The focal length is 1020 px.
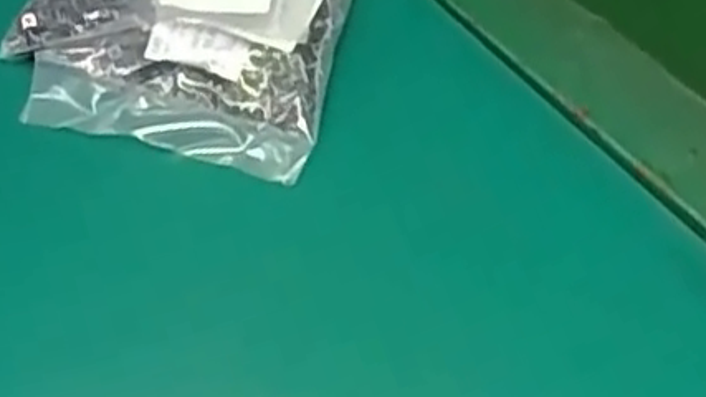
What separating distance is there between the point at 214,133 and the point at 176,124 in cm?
1.7

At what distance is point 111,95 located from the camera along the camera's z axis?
0.446 meters

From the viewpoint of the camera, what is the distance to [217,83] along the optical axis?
1.467 ft

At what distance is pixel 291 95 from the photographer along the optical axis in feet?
1.477

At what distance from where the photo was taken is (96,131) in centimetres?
44.0

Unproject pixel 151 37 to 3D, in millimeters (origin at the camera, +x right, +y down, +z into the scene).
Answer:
(-91, -73, 451)

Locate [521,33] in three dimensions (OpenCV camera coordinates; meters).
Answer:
(0.079, -0.079, 0.499)

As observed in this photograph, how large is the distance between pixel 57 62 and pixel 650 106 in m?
0.264

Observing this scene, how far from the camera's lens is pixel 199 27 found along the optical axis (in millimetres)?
449

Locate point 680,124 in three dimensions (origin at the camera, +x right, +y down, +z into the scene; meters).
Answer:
(0.139, -0.032, 0.460)

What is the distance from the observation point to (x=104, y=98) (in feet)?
1.460

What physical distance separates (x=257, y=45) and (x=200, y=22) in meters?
0.027

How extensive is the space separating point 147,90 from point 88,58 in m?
0.033

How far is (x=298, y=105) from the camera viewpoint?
43.9cm

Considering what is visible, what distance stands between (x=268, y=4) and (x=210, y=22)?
28 millimetres

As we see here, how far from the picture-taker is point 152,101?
1.455 feet

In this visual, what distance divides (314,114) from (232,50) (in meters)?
0.047

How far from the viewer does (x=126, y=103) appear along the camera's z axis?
444 mm
